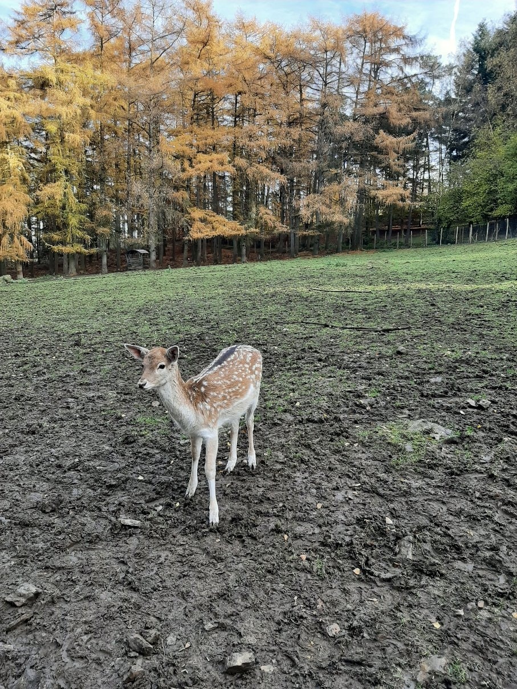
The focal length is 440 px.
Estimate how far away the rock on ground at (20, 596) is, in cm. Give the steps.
Edges: (4, 598), (40, 590)
Actual span: about 18.0 cm
Apparent span = sqrt((40 - 4)^2 + (598 - 590)^2) = 37 px
Distance from the camera = focal length * actual span / apparent span = 440 * 18.0 / 37 = 214.1 cm
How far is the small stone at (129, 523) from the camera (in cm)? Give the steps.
Edges: (118, 521), (141, 524)
Actual span: about 14.2 cm
Apparent span = sqrt((141 - 118)^2 + (524 - 521)^2) = 23 px
Distance from the camera = focal length * actual span / apparent span = 440 * 14.2 / 23 = 271.7 cm
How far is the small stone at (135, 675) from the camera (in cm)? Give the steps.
Edges: (123, 681), (144, 670)
Actual span: about 9.4 cm
Apparent span = sqrt((144 - 123)^2 + (681 - 670)^2) = 24 px
Distance from the camera = focal length * actual span / apparent span = 440 * 9.4 / 24 = 172.3 cm
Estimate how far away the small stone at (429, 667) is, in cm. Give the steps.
Edges: (416, 676), (447, 661)
Actual span: about 13.2 cm
Apparent span = sqrt((447 - 416)^2 + (676 - 661)^2) = 34 px
Distance from the camera = focal length * actual span / apparent span = 440 * 13.2 / 34 = 170.8 cm
